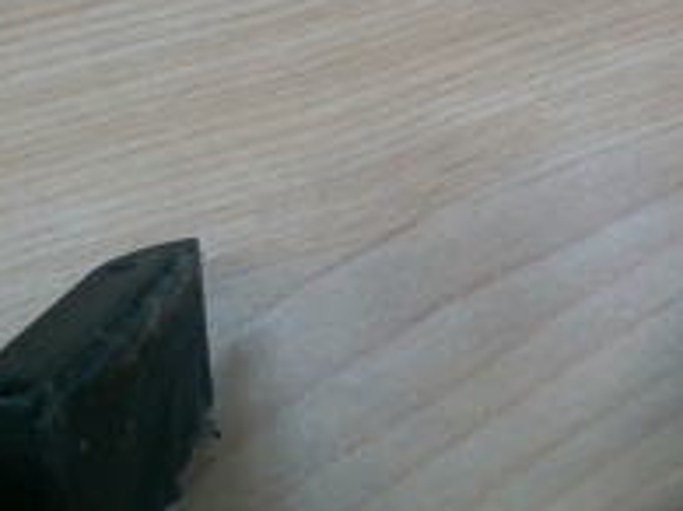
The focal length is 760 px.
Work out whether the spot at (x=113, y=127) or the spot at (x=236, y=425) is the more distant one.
spot at (x=113, y=127)
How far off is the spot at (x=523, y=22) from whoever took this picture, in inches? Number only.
5.1
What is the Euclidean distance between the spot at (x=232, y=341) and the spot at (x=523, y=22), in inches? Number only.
2.9
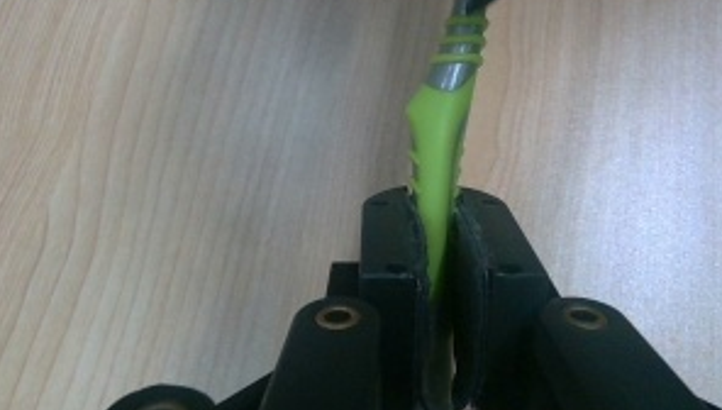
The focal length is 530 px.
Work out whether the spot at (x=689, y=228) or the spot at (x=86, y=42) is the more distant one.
spot at (x=86, y=42)
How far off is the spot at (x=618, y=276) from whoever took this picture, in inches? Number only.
5.6
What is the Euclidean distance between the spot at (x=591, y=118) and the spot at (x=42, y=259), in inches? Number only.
7.1
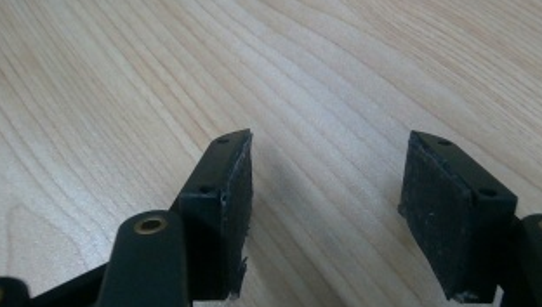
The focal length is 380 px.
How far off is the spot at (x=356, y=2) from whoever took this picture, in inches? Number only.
5.6
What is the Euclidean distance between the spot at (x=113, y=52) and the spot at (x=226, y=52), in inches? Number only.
1.7
